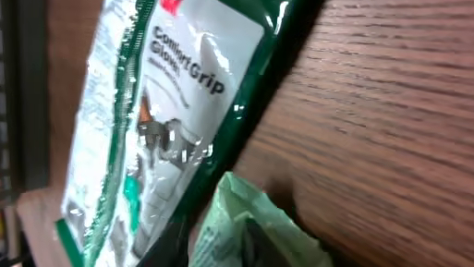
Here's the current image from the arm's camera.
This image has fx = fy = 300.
The side offset from the fingertips to the pale green pouch works out to 9 millimeters right.
The along-axis distance from the fingertips to the pale green pouch works out to 6 millimeters.
In the gripper's frame, the pale green pouch sits relative to its pointing line, up or down, at 7 millimeters up.
